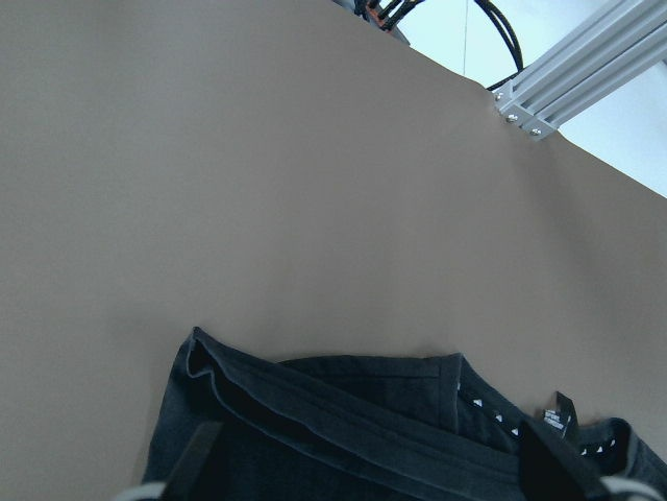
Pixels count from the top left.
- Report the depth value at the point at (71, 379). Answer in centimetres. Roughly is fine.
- Around 24 centimetres.
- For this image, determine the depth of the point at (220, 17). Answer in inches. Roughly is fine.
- Around 15 inches.
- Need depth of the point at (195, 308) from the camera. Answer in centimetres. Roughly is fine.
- About 29 centimetres from the camera.
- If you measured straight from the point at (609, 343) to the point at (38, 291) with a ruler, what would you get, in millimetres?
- Roughly 478 millimetres in a straight line.
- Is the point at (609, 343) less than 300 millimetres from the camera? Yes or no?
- No.
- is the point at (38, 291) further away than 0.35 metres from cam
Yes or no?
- No.
